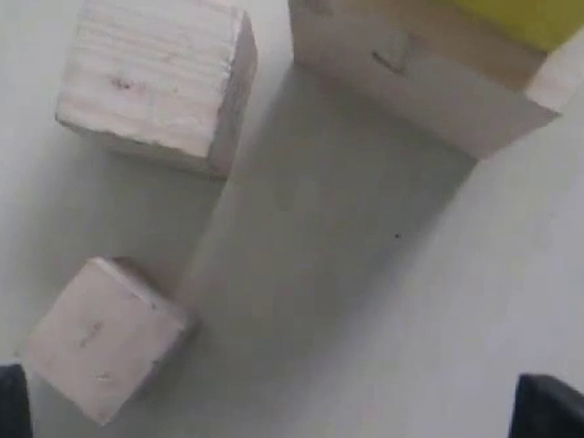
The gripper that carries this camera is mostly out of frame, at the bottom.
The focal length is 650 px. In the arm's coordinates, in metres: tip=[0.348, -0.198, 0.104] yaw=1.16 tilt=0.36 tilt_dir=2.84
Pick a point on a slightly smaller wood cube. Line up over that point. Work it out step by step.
Slightly smaller wood cube: pixel (107, 334)
Where the gripper would land: (288, 330)
Offset right in the picture ≈ -0.057 m
Offset up in the picture ≈ 0.003 m
Picture right, in the arm's axes = (cos(yaw), sin(yaw)) = (cos(1.16), sin(1.16)) = (0.399, 0.917)
Picture up, in the arm's axes = (-sin(yaw), cos(yaw)) = (-0.917, 0.399)
Move = offset right * picture right + offset up * picture up = -0.057 * (0.399, 0.917) + 0.003 * (-0.917, 0.399) = (-0.025, -0.051) m
Target = tip + move = (0.348, -0.198) + (-0.025, -0.051) = (0.323, -0.249) m
Length of the move = sqrt((-0.025)^2 + (-0.051)^2) = 0.057 m
Lined up before moving (within 0.02 m)? 0.057 >= 0.02, so no
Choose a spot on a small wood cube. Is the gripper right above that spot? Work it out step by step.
Small wood cube: pixel (160, 70)
Where the gripper would land: (288, 330)
Offset right in the picture ≈ -0.039 m
Offset up in the picture ≈ 0.084 m
Picture right, in the arm's axes = (cos(yaw), sin(yaw)) = (cos(1.16), sin(1.16)) = (0.399, 0.917)
Picture up, in the arm's axes = (-sin(yaw), cos(yaw)) = (-0.917, 0.399)
Move = offset right * picture right + offset up * picture up = -0.039 * (0.399, 0.917) + 0.084 * (-0.917, 0.399) = (-0.093, -0.002) m
Target = tip + move = (0.348, -0.198) + (-0.093, -0.002) = (0.255, -0.200) m
Length of the move = sqrt((-0.093)^2 + (-0.002)^2) = 0.093 m
Lined up (within 0.02 m)? 0.093 >= 0.02, so no
